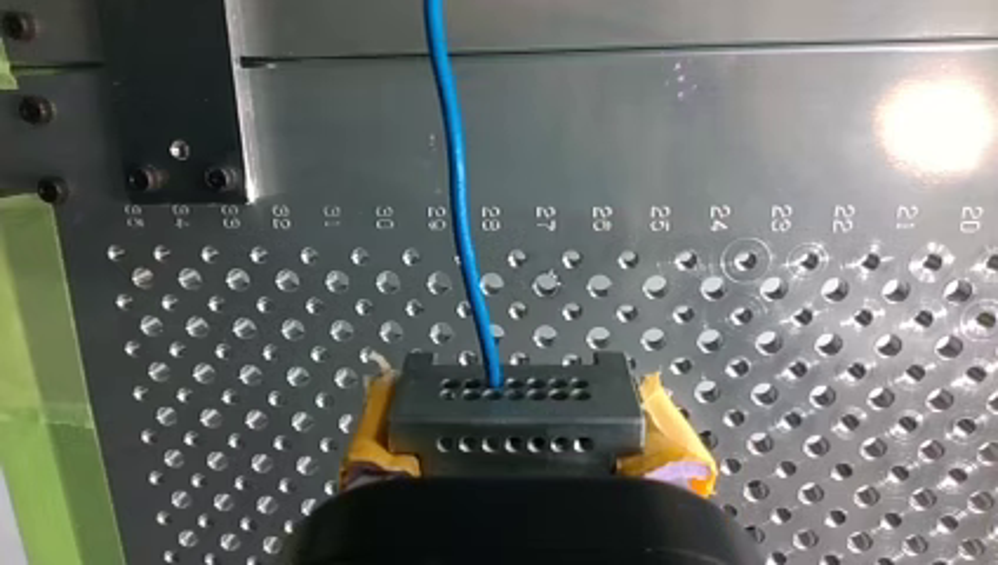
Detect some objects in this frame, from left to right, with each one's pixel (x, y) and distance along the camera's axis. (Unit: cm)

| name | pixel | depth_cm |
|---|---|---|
| green tape | [8, 81] | 26.6 |
| green tape | [50, 460] | 31.6 |
| black metal bracket | [168, 62] | 25.3 |

